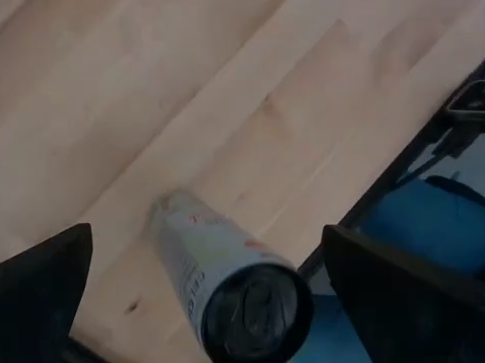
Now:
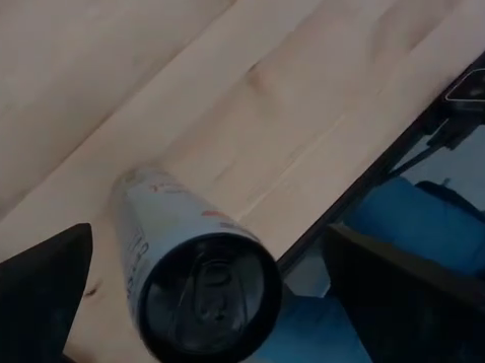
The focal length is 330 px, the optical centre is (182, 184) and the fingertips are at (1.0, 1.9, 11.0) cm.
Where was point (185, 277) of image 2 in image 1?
[236, 299]
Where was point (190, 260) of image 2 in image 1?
[239, 285]
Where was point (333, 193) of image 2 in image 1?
[346, 204]
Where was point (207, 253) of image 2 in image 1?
[252, 280]
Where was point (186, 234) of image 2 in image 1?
[234, 265]
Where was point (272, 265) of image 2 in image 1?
[303, 286]
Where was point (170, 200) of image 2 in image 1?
[214, 232]
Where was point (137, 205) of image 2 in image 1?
[184, 236]
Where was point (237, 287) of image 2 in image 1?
[277, 305]
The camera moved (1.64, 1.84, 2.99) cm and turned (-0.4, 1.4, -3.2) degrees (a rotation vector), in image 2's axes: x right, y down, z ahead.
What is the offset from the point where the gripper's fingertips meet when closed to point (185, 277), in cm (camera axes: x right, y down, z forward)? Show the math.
Match in image 1: (236, 299)
Lens distortion: small
Corrected for the turn = (236, 299) rotated by (0.4, -1.4, 3.2) degrees = (221, 299)
Shift in x = 221 - 185 = 36 px
Pixels from centre = 221 - 182 = 39 px
Depth = (focal length × move right - pixels from centre × move ahead) / shift = (330 × 1.64 - 39 × 2.99) / 36 = (541.2 - 116.61) / 36 = 424.59 / 36 = 11.8 cm
Right of the camera = (x - centre x) × depth / focal length = (185 - 182) × 11.8 / 330 = 0.1 cm
Down from the camera = (y - centre y) × depth / focal length = (277 - 184) × 11.8 / 330 = 3.3 cm
Offset = (right, down, depth) - fingertips = (0.1, 3.3, 11.8) - (1.0, 1.9, 11.0) = (-0.9, 1.4, 0.8) cm
If I closed now, would that point be between the fingertips? maybe
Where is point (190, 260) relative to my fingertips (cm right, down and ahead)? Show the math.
Match in image 1: (239, 285)
Lens distortion: small
Corrected for the turn = (239, 285) rotated by (0.4, -1.4, 3.2) degrees = (225, 285)
Shift in x = 225 - 190 = 35 px
Pixels from centre = 225 - 182 = 43 px
Depth = (focal length × move right - pixels from centre × move ahead) / shift = (330 × 1.64 - 43 × 2.99) / 35 = (541.2 - 128.57) / 35 = 412.63 / 35 = 11.8 cm
Right of the camera = (x - centre x) × depth / focal length = (190 - 182) × 11.8 / 330 = 0.3 cm
Down from the camera = (y - centre y) × depth / focal length = (260 - 184) × 11.8 / 330 = 2.7 cm
Offset = (right, down, depth) - fingertips = (0.3, 2.7, 11.8) - (1.0, 1.9, 11.0) = (-0.7, 0.8, 0.8) cm
If I closed now, would that point be between the fingertips? maybe
